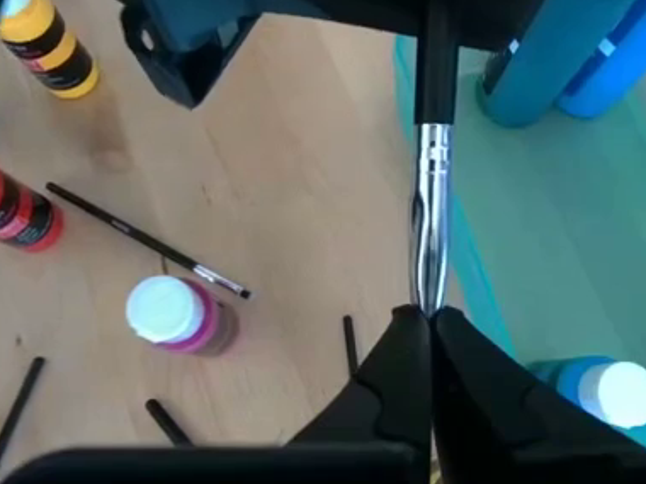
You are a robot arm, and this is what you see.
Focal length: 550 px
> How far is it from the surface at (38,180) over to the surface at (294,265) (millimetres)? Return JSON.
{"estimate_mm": 164}
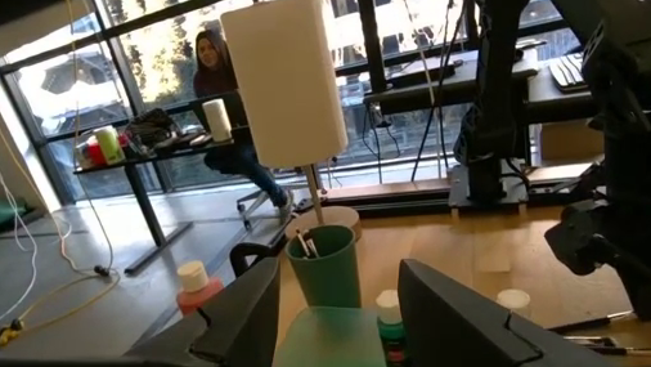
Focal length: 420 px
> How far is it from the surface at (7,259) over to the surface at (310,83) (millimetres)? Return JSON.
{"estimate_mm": 4195}
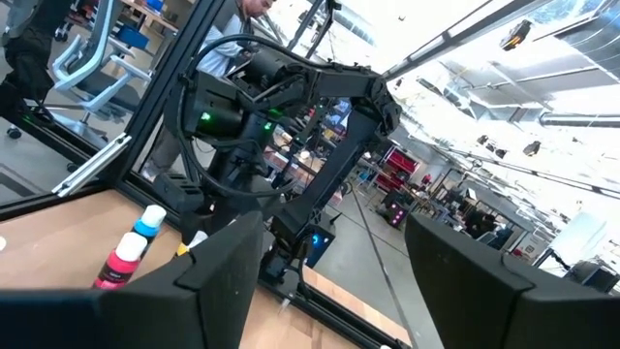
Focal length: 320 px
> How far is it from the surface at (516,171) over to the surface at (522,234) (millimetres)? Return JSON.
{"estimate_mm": 943}
